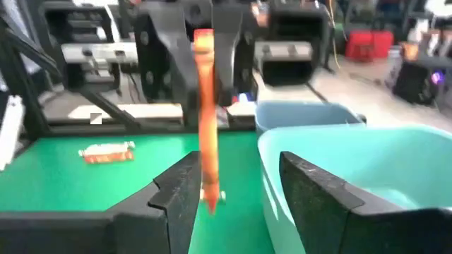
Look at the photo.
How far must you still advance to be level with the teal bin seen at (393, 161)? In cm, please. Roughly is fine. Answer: 22 cm
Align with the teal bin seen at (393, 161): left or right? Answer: right
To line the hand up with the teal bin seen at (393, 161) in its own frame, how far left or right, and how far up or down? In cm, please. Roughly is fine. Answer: right: 26 cm and down: 13 cm
